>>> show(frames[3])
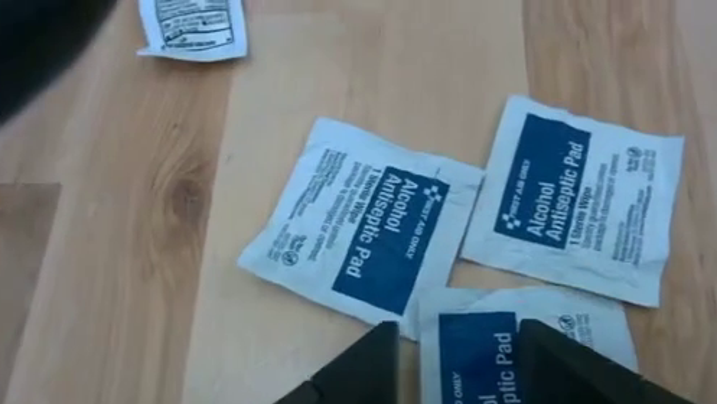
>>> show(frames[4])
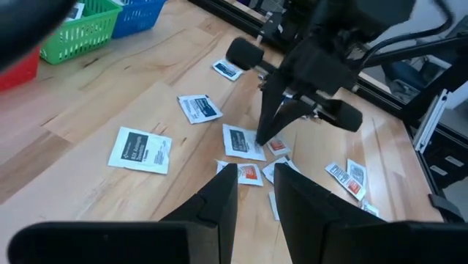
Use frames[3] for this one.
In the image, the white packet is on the right.
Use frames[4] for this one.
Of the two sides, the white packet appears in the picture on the left.
